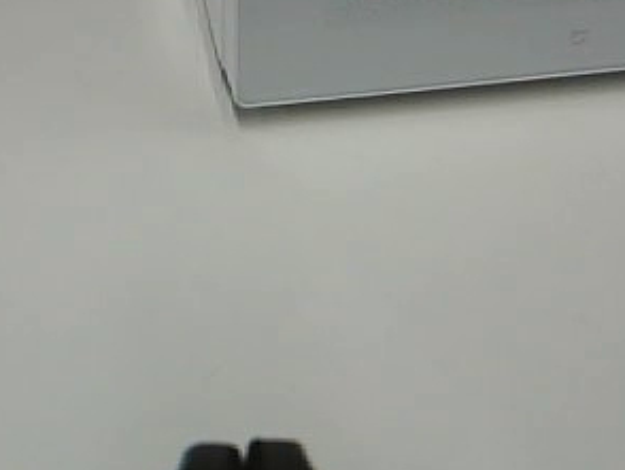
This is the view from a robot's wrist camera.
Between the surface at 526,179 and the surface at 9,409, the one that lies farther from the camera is the surface at 526,179.
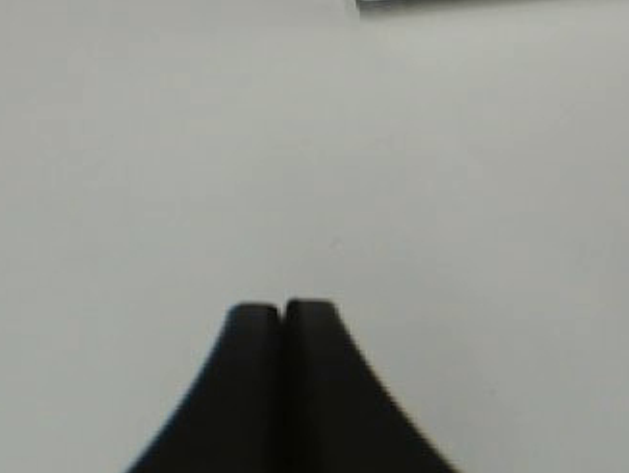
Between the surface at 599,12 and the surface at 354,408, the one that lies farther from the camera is the surface at 599,12.
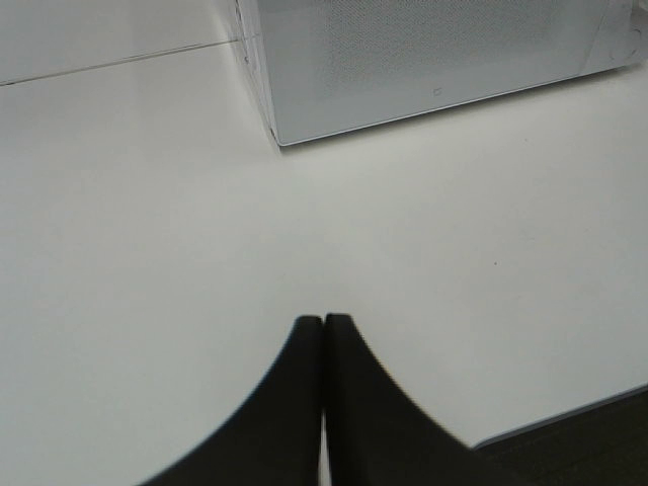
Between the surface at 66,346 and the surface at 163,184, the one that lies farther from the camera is the surface at 163,184.
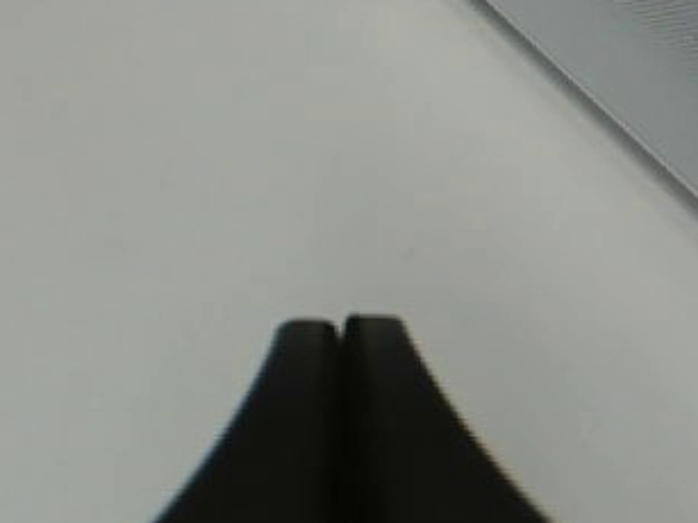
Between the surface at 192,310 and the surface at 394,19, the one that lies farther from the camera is the surface at 394,19.
